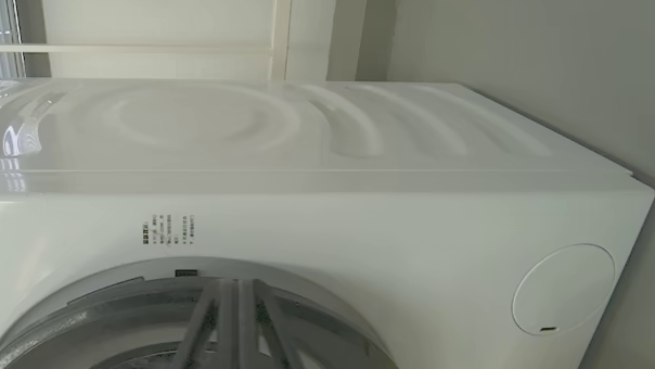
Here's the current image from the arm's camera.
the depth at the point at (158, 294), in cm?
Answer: 38.1 centimetres.
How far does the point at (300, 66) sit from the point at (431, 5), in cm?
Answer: 31.7 centimetres.
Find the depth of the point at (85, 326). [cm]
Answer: 36.7 centimetres.
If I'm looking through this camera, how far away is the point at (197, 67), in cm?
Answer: 112.1 centimetres.
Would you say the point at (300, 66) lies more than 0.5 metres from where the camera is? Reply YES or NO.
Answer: YES.
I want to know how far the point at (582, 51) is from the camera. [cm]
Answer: 63.7 centimetres.
